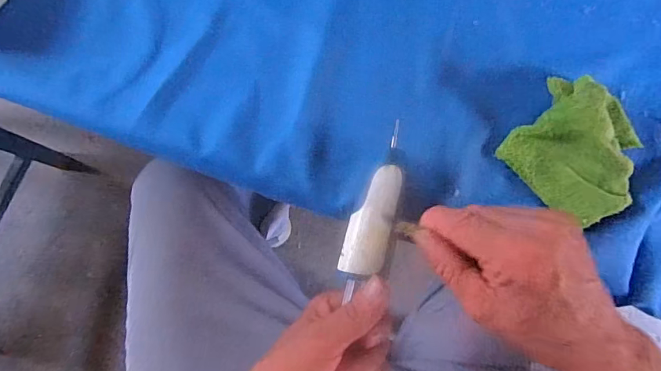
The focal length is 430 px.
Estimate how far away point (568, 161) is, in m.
0.30
